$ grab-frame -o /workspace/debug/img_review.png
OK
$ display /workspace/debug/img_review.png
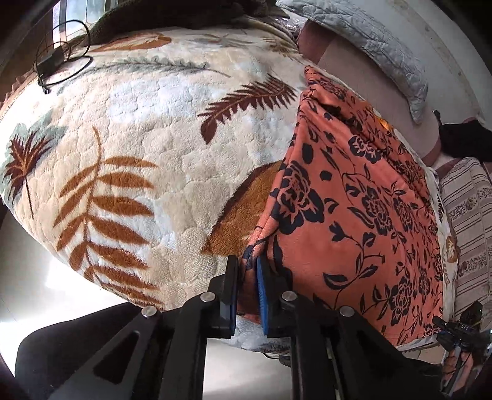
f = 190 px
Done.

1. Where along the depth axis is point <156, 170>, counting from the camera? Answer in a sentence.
In camera coordinates, point <156, 170> has a depth of 125 millimetres.
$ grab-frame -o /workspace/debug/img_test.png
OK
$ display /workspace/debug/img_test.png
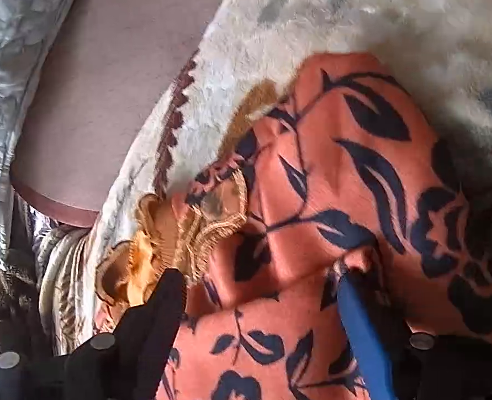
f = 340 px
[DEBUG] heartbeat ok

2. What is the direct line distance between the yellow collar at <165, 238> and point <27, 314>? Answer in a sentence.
The straight-line distance between the yellow collar at <165, 238> and point <27, 314> is 582 millimetres.
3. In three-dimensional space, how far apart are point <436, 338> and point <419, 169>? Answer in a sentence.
The straight-line distance between point <436, 338> and point <419, 169> is 50 millimetres.
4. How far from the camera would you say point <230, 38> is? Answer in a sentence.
The distance between the lens and point <230, 38> is 239 millimetres.
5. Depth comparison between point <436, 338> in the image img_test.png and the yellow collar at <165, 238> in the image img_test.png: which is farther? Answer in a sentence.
In terms of distance to the camera, between point <436, 338> in the image img_test.png and the yellow collar at <165, 238> in the image img_test.png the larger belongs to the yellow collar at <165, 238> in the image img_test.png.
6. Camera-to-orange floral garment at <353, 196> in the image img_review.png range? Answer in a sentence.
The orange floral garment at <353, 196> in the image img_review.png has a depth from the camera of 188 millimetres.
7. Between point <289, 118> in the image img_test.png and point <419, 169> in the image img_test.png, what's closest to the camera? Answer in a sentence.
Looking at point <289, 118> in the image img_test.png and point <419, 169> in the image img_test.png, the camera sits closer to point <419, 169> in the image img_test.png.
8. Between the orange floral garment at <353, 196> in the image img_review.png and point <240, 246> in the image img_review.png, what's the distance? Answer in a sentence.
The straight-line distance between the orange floral garment at <353, 196> in the image img_review.png and point <240, 246> in the image img_review.png is 144 millimetres.
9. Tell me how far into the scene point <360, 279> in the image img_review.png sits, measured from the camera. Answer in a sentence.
The distance from the camera to point <360, 279> in the image img_review.png is 151 millimetres.
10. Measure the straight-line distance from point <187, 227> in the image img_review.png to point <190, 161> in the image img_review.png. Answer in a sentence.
Between point <187, 227> in the image img_review.png and point <190, 161> in the image img_review.png, the distance is 51 millimetres.
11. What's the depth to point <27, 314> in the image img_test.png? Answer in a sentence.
Looking through the camera, point <27, 314> in the image img_test.png is about 585 millimetres away.
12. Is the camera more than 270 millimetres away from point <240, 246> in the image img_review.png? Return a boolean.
False
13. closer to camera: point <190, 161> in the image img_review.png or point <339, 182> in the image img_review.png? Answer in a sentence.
Measured from the camera, the closer of point <190, 161> in the image img_review.png and point <339, 182> in the image img_review.png is point <190, 161> in the image img_review.png.
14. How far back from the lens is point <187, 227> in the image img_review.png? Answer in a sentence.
Point <187, 227> in the image img_review.png has a depth from the camera of 123 millimetres.
